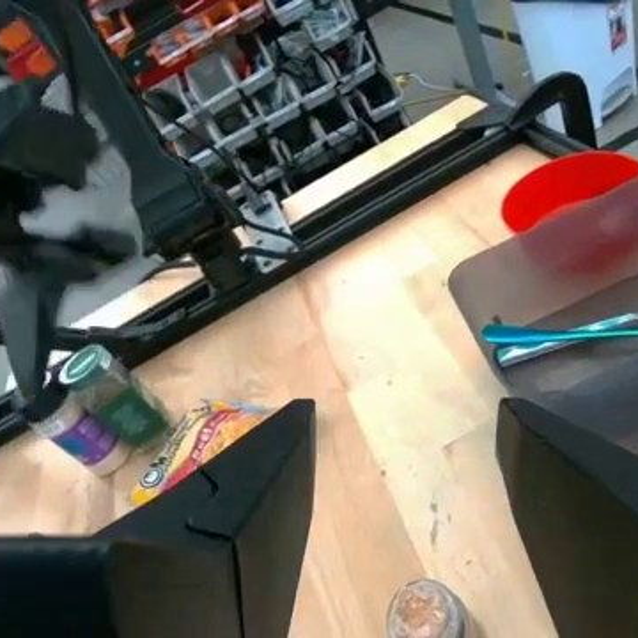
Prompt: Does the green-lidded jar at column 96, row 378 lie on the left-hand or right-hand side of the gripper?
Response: left

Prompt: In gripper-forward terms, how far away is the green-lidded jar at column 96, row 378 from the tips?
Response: approximately 34.5 cm

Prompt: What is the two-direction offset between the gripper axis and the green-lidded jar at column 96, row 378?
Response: left 23.0 cm, then down 16.1 cm

